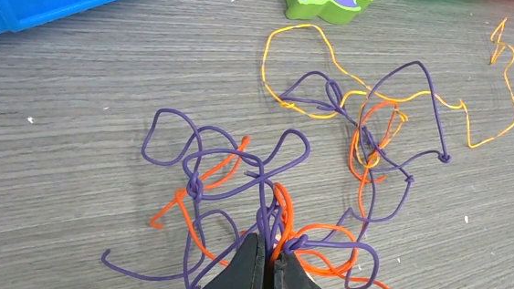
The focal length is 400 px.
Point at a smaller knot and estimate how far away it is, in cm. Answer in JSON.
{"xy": [194, 184], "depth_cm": 21.7}
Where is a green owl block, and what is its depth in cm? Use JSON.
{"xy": [333, 2], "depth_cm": 27.5}
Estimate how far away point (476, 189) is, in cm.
32.8
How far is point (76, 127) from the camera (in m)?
0.21
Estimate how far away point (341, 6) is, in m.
0.28
